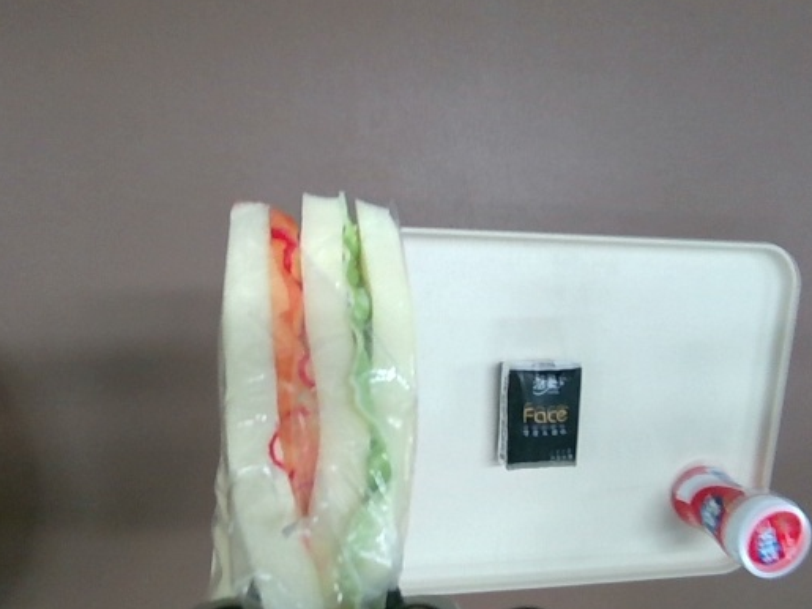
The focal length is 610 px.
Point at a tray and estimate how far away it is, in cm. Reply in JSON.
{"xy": [677, 328], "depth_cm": 46.4}
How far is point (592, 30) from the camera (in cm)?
41.4
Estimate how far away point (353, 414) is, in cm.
14.6
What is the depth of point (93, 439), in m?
0.41
